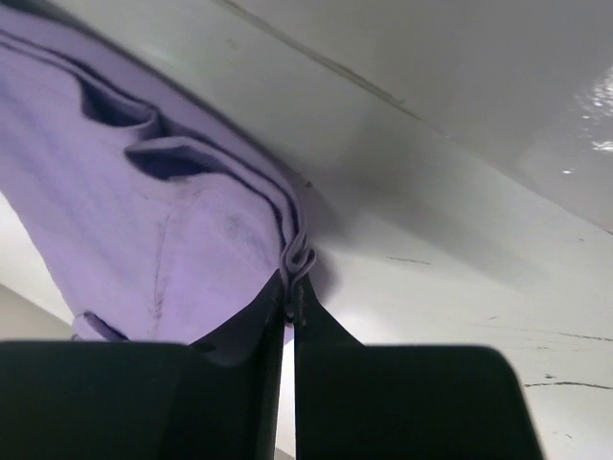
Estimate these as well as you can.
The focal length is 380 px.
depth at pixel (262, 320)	9.4 centimetres
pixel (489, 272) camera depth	12.9 centimetres
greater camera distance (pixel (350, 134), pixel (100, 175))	Pixel (100, 175)
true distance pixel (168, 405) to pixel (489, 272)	12.3 centimetres
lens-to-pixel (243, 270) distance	19.2 centimetres
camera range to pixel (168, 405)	3.1 centimetres
